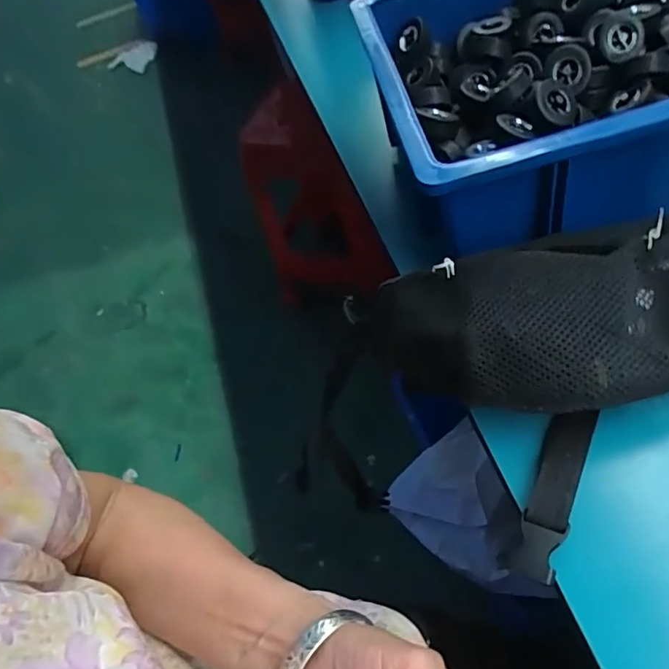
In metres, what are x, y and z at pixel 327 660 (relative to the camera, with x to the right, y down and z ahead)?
(-0.003, 0.152, 0.224)

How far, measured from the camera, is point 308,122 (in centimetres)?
117.2

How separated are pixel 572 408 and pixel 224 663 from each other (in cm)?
24.6

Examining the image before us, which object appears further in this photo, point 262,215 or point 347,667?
point 262,215

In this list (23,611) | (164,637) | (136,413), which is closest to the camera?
(23,611)

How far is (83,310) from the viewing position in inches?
73.88

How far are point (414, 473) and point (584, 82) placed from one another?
59.8 cm

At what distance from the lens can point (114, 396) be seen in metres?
1.621

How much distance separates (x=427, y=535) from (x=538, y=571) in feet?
1.759

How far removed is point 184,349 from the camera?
1.611m

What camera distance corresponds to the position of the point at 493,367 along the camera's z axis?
312 millimetres

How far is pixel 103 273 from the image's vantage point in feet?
6.535

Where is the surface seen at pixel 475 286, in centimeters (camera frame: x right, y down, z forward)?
(9.3, -2.8, 33.6)

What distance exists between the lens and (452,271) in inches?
14.10

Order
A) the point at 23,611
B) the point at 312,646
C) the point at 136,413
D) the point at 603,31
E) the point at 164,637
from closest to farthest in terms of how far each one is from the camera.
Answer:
the point at 23,611
the point at 312,646
the point at 164,637
the point at 603,31
the point at 136,413

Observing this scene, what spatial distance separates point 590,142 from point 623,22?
0.629 ft

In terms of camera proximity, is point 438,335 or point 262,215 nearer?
point 438,335

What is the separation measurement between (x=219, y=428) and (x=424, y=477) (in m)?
0.753

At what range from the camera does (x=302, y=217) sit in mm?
1645

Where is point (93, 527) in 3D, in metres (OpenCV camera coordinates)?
(-0.144, 0.122, 0.330)

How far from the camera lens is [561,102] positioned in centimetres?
42.2

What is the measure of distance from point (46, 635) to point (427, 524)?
0.658 m

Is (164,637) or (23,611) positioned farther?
(164,637)
